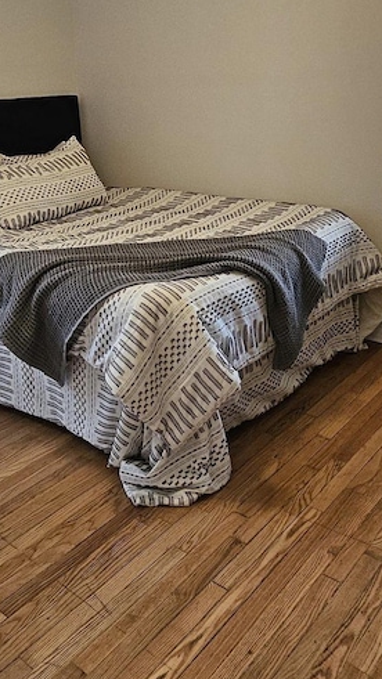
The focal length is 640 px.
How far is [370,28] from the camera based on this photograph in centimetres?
286

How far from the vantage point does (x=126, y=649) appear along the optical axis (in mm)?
1665

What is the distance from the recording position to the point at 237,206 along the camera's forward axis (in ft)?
11.0

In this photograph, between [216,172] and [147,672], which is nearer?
[147,672]

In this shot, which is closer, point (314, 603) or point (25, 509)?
point (314, 603)

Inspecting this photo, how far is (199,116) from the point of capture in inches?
141

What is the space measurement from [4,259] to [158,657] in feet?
5.05

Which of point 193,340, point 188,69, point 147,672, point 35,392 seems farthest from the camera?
point 188,69

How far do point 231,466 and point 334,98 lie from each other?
1869 mm

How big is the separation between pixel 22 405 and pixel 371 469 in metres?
1.37

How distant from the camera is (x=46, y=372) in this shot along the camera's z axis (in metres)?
2.36

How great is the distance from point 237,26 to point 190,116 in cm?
57

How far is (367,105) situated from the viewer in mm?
2991

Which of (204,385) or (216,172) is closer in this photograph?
(204,385)

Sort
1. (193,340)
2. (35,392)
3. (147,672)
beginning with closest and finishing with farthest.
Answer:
(147,672) < (193,340) < (35,392)

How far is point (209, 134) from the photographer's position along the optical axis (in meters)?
3.58

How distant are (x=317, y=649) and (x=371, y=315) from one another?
6.27ft

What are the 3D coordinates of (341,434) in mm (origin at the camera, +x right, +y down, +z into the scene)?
(566, 344, 2541)

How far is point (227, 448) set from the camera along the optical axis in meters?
2.37

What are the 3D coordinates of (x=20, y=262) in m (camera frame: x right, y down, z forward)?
(-0.67, -0.32, 2.46)

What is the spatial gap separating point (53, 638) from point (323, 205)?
241cm

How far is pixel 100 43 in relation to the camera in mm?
3845

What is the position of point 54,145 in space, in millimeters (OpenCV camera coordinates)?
(-881, -1263, 3959)
